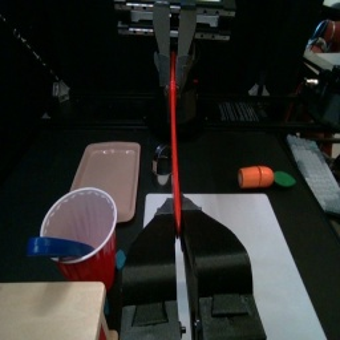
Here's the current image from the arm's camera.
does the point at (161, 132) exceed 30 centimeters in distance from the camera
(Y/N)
Y.
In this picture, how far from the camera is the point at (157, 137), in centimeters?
Somewhere near 62.8 centimeters.
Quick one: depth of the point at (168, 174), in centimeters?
It's about 48.2 centimeters away.
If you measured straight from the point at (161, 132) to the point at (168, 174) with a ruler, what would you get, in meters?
Roughly 0.168 meters in a straight line.
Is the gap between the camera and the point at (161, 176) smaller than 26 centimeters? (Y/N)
N.
